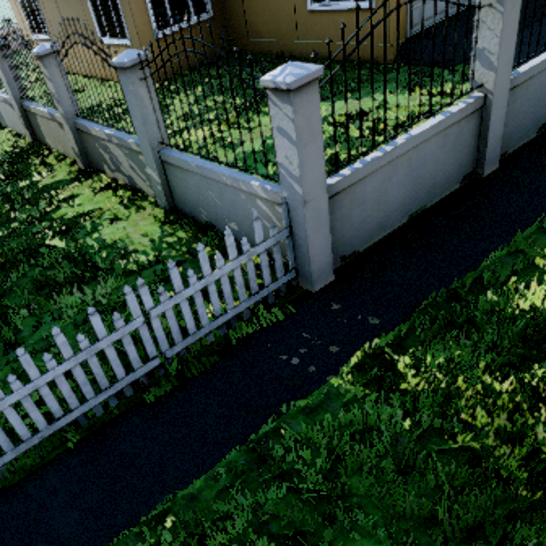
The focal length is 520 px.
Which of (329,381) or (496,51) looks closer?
(329,381)

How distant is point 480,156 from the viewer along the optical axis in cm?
799

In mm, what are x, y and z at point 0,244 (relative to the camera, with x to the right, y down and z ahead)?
(-4799, -496, 8660)

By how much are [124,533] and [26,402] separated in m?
1.56

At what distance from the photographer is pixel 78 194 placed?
389 inches

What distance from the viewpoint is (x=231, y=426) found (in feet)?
16.0

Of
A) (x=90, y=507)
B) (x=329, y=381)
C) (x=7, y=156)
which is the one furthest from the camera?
(x=7, y=156)

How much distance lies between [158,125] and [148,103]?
336 millimetres

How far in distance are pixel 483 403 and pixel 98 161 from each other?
8.49 meters

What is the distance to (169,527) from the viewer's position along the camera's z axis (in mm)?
4073

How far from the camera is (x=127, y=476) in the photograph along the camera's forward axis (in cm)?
451

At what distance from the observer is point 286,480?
4358 millimetres

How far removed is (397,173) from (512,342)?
2600 millimetres

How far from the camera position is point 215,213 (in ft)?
25.1

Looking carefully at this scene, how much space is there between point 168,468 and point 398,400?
7.14 feet

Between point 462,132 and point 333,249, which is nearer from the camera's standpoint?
point 333,249

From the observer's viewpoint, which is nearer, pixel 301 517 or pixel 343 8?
pixel 301 517

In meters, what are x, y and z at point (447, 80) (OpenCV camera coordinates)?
(3.27, -3.65, 11.28)

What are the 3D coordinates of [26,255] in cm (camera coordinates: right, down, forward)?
(-396, -27, 794)

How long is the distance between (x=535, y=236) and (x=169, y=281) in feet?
14.7

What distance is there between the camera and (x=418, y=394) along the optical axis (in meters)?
4.89

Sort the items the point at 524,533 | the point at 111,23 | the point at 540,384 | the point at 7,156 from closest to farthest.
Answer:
the point at 524,533
the point at 540,384
the point at 7,156
the point at 111,23

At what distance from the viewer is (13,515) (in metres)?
4.28
